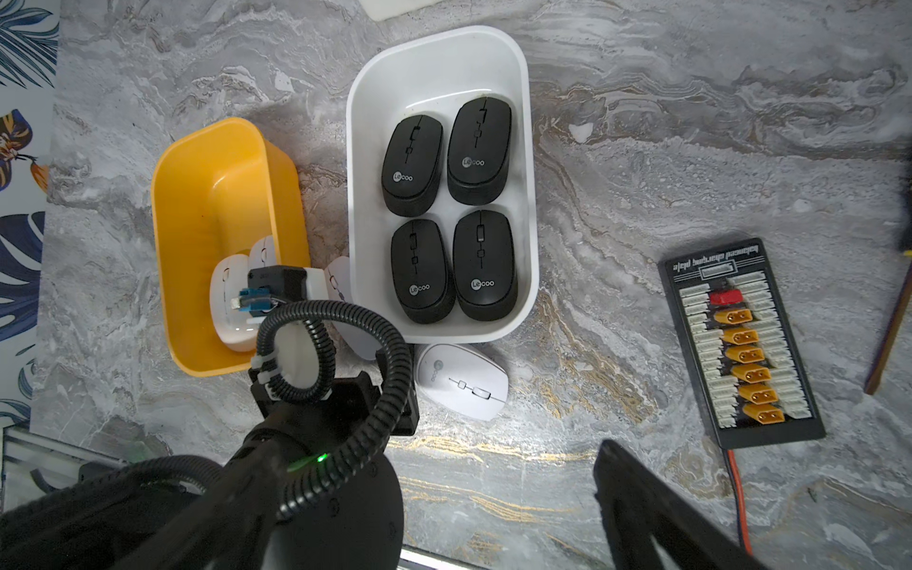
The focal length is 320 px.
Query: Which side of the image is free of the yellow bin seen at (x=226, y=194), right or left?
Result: right
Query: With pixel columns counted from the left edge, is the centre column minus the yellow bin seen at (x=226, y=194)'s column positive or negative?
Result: positive
